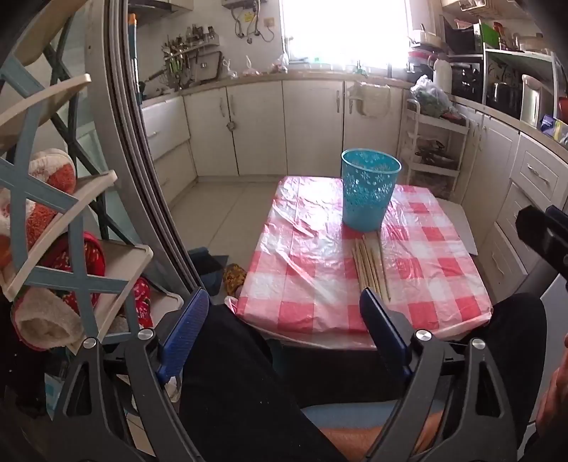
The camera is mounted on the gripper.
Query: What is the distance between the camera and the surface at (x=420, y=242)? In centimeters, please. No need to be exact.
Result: 43 cm, roughly.
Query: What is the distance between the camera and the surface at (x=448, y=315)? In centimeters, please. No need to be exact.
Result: 28 cm, roughly.
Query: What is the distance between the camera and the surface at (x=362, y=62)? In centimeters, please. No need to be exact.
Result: 132 cm, roughly.
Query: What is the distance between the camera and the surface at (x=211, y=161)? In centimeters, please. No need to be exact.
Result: 154 cm, roughly.
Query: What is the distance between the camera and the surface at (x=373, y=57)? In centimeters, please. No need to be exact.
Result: 125 cm, roughly.
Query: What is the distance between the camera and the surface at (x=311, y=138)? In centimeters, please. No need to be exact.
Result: 131 cm, roughly.
